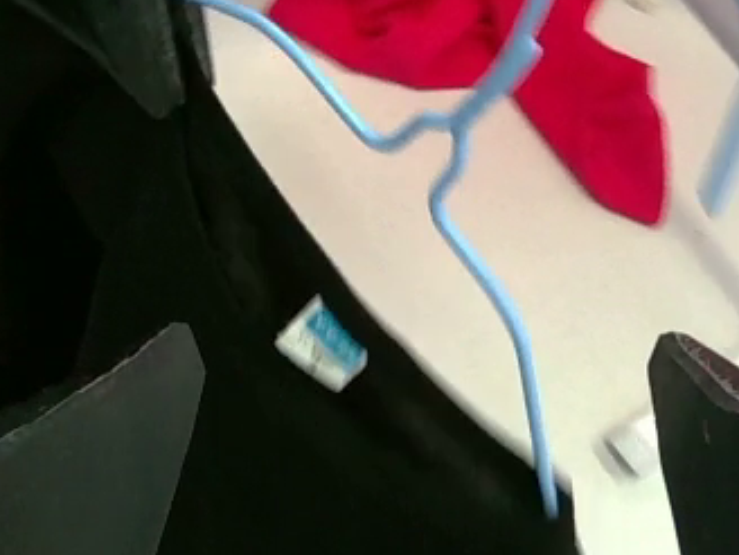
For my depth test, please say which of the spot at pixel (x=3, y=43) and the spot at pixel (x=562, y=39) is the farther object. spot at pixel (x=562, y=39)
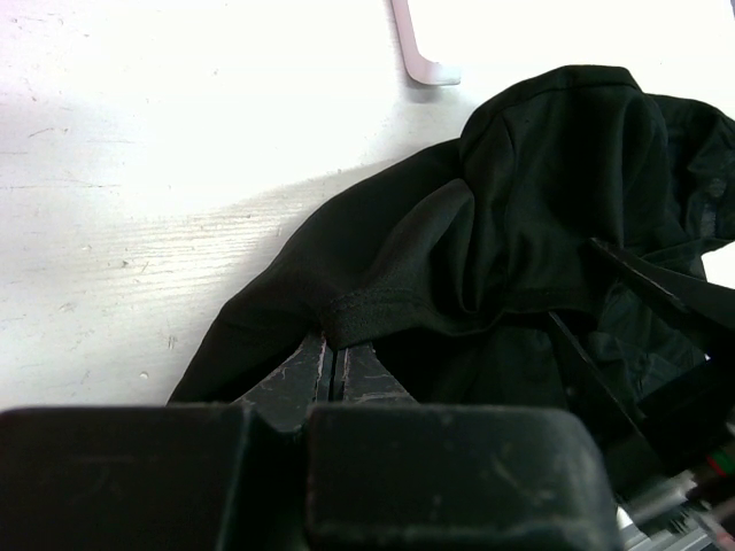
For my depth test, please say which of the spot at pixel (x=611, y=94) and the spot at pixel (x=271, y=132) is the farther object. spot at pixel (x=271, y=132)
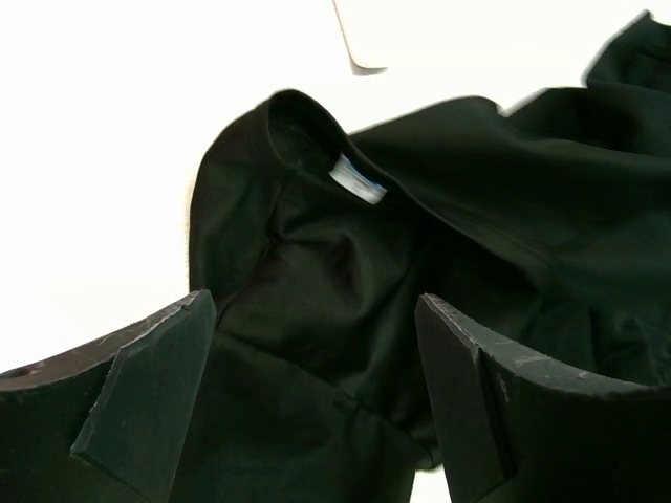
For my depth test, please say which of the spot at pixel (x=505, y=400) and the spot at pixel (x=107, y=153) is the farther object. spot at pixel (x=107, y=153)
